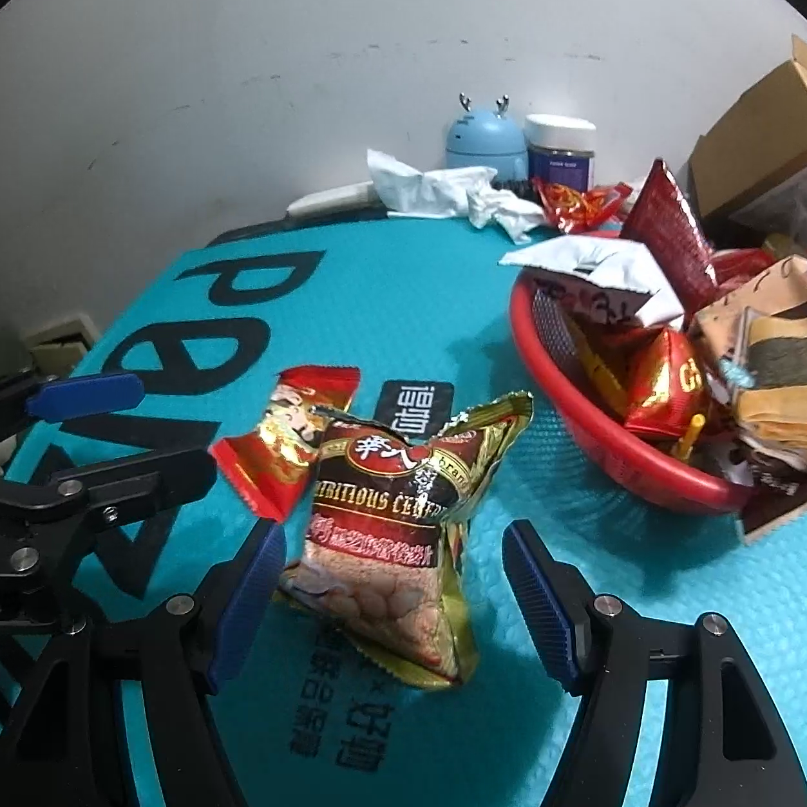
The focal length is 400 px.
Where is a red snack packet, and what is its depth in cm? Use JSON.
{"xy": [286, 444], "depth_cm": 17.1}
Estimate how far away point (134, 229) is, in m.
0.48
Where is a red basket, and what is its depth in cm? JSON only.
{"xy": [626, 457], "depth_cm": 10.4}
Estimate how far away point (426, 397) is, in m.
0.20
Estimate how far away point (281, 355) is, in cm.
24.6
